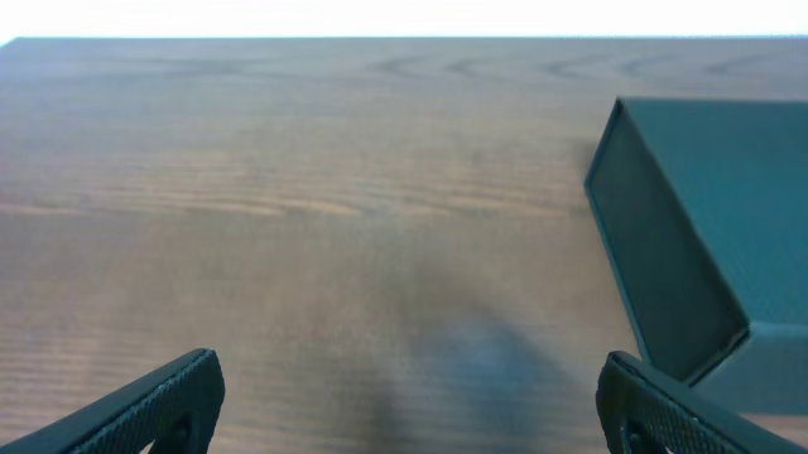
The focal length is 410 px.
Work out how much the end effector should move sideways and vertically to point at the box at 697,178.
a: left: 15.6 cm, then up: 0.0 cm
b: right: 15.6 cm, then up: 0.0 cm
b
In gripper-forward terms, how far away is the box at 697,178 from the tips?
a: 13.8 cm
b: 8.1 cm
a
